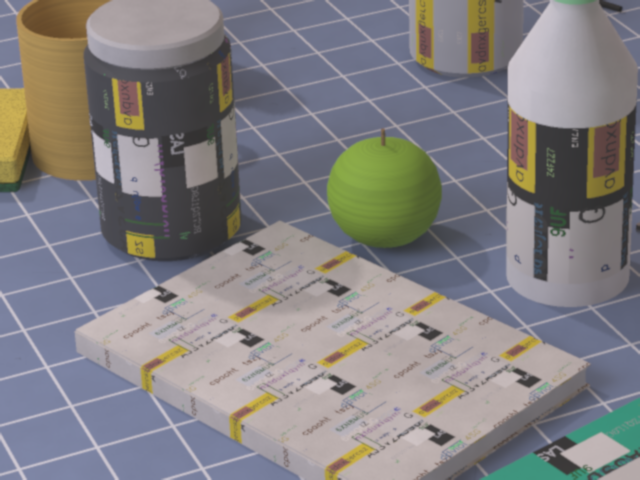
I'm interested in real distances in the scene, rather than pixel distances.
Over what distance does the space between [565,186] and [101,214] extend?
0.280 metres

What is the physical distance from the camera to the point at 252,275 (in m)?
1.230

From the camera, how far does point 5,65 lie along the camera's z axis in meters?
1.512

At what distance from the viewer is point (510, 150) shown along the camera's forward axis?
1197mm

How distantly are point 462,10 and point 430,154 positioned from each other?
11.7 centimetres

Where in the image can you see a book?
[332,362]

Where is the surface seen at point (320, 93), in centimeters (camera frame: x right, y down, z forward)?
(0.0, -9.8, 145.7)

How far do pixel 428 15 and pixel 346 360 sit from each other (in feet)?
1.219

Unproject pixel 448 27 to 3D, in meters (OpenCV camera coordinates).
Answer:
(0.085, -0.141, 1.447)

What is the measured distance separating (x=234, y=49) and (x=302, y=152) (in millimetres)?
163

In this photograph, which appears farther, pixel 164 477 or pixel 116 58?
pixel 116 58

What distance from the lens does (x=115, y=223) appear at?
1269mm

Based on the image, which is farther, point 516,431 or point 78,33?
point 78,33

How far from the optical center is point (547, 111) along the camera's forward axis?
1160mm

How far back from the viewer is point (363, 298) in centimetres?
120.5

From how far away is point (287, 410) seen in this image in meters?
1.114

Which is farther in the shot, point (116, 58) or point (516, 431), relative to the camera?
point (116, 58)

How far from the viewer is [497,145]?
54.51 inches
